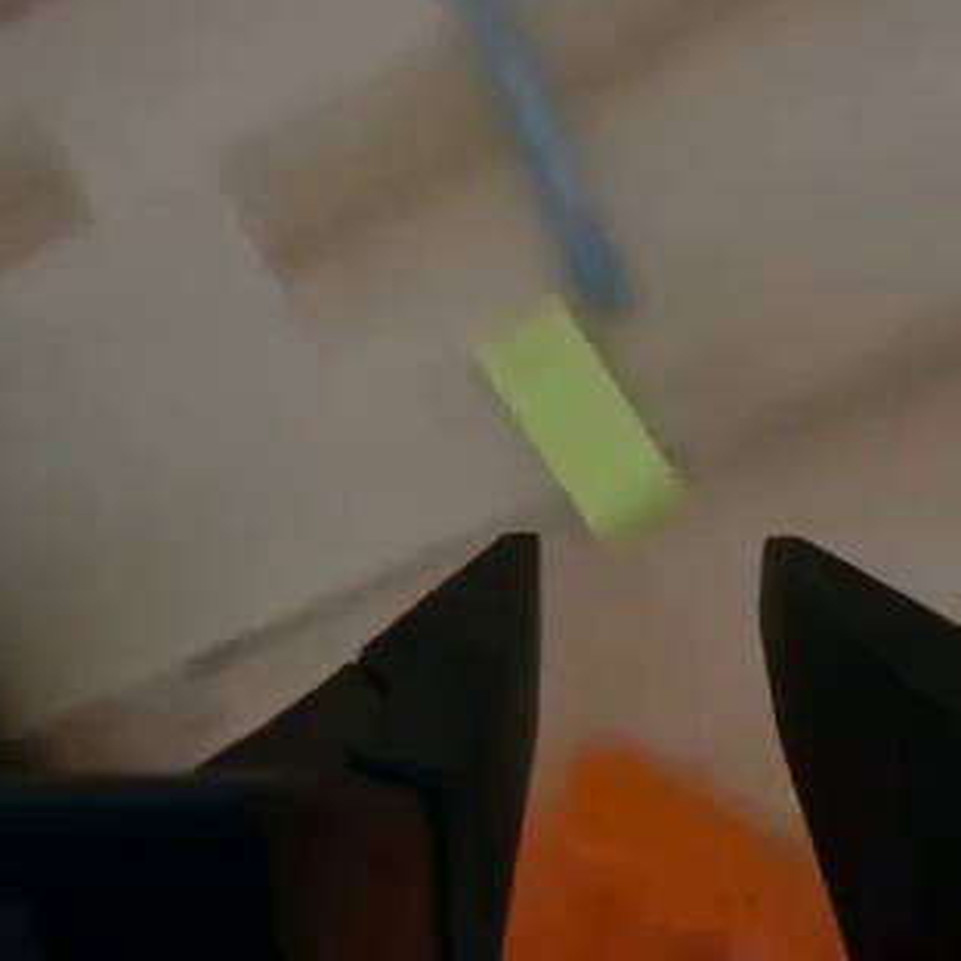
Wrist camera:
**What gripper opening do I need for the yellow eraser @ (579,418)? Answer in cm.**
Around 2.1 cm, I'd say.

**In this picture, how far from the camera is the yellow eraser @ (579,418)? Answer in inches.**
Looks like 7.9 in.

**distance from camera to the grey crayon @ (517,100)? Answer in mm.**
Estimated at 192 mm.

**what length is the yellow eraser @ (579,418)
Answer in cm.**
About 4.7 cm.

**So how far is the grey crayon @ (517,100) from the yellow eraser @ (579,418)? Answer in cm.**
I'd say 6.3 cm.

